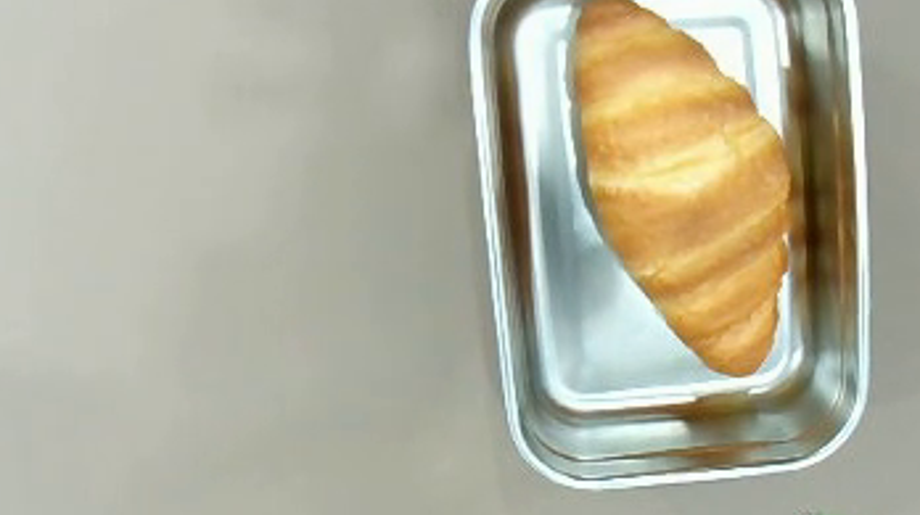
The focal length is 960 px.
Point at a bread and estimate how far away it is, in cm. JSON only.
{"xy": [683, 165], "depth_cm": 31.3}
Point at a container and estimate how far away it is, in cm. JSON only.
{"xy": [612, 405], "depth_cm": 38.4}
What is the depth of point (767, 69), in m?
0.348
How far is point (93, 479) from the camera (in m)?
0.406
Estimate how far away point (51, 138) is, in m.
0.370
